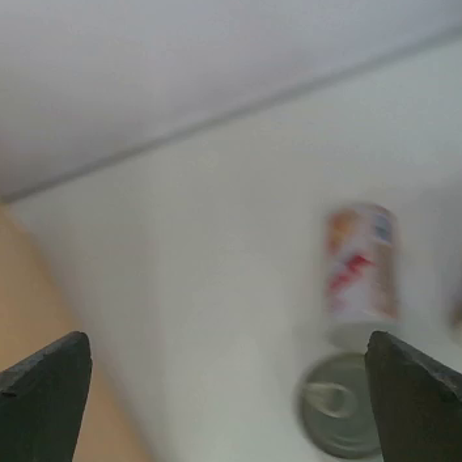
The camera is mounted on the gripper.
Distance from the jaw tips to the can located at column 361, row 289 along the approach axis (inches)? ~7.3 inches
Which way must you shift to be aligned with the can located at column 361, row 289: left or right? right
